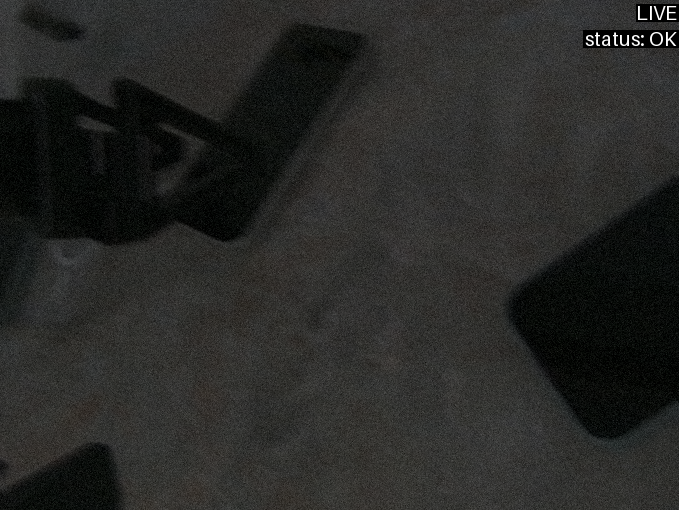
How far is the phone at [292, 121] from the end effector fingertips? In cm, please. about 28.8 centimeters
